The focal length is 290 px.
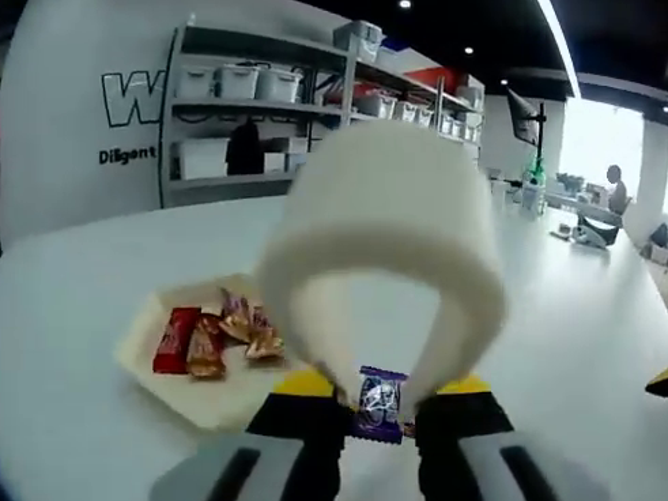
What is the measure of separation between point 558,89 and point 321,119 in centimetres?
459.3

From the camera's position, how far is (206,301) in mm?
301

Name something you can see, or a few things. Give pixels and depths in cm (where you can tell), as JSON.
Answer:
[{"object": "tray", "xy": [188, 398], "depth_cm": 18.2}, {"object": "purple-wrapped candy", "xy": [378, 403]}]

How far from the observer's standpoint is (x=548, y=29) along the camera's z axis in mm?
1928

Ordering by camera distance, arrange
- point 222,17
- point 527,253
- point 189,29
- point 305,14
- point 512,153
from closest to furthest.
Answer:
1. point 527,253
2. point 189,29
3. point 222,17
4. point 305,14
5. point 512,153

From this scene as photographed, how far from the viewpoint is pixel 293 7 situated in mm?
2112

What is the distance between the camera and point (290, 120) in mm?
2594

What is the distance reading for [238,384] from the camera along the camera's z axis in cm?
20.6

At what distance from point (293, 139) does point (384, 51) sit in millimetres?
1336

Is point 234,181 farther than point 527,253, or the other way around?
point 234,181

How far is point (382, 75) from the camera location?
2584 millimetres

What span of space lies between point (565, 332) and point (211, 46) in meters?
2.59

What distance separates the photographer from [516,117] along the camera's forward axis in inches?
57.19

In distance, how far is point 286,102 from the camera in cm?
186.7

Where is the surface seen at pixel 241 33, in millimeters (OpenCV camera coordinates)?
(-719, -1484, 1510)

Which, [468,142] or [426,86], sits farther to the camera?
[468,142]

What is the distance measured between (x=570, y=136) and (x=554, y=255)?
5221mm

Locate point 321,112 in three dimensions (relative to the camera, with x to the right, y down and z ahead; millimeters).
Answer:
(-126, -1093, 2104)
